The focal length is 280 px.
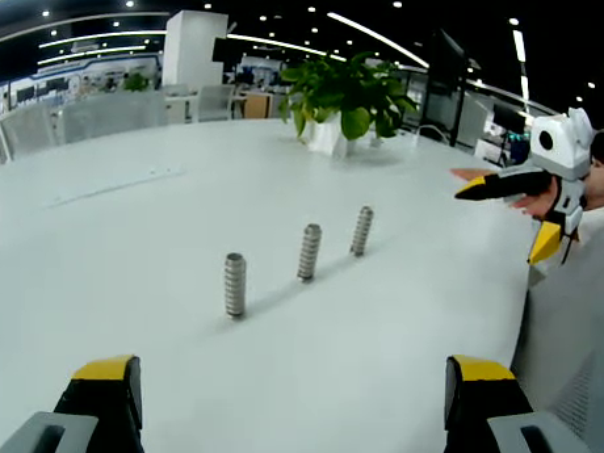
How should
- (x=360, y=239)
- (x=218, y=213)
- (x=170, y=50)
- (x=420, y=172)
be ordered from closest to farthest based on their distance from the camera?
(x=360, y=239) < (x=218, y=213) < (x=420, y=172) < (x=170, y=50)

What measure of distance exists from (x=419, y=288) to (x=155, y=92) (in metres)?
1.12

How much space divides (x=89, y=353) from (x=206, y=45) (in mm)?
5604

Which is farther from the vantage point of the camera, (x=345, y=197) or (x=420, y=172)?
(x=420, y=172)

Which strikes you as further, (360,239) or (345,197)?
(345,197)

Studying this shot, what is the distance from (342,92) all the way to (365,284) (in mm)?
510

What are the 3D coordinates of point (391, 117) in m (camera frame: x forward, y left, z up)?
(0.709, -0.253, 0.306)

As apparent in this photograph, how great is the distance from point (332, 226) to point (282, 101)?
55.2 centimetres

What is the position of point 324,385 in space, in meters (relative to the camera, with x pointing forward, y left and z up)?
(0.171, -0.017, -0.110)

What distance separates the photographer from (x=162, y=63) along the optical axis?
4.42 meters

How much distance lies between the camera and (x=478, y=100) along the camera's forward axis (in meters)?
4.52

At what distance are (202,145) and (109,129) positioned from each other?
1.532ft

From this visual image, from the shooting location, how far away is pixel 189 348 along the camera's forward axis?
18.0 cm

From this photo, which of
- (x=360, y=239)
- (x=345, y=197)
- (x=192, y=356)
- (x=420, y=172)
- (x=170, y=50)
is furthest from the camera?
(x=170, y=50)

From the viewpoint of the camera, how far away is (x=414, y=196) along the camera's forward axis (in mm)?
547

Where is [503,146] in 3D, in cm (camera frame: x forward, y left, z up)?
(378.2, -353.5, 143.9)

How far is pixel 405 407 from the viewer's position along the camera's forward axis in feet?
0.51

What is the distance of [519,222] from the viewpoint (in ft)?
1.78

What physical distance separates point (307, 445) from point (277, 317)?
0.11 m

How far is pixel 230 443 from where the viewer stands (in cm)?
12.4

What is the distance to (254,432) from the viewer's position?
0.13 meters

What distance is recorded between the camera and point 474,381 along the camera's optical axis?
0.242ft

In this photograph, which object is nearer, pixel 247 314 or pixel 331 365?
pixel 331 365
